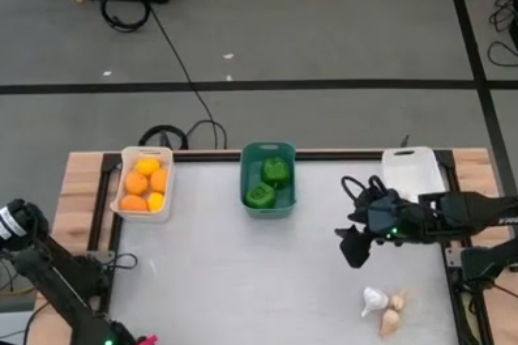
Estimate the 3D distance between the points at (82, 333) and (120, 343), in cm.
6.4
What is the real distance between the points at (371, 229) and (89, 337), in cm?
53.6
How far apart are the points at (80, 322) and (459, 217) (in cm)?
64.7
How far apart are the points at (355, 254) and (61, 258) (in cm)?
56.9
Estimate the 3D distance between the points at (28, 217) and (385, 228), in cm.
58.7
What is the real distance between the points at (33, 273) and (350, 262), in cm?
53.9
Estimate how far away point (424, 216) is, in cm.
69.0
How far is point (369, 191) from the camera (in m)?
0.769
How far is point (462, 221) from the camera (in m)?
0.662
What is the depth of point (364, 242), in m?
0.781
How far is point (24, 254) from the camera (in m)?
0.649
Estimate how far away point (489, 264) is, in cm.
88.2
